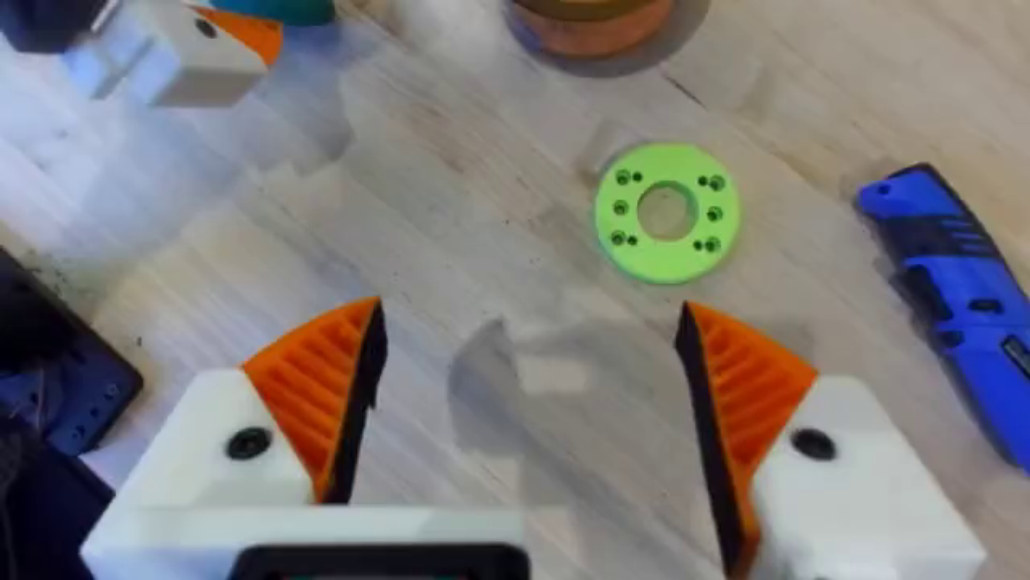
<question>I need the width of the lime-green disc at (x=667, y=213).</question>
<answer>about 0.089 m</answer>
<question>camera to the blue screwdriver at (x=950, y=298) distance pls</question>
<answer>about 0.338 m</answer>
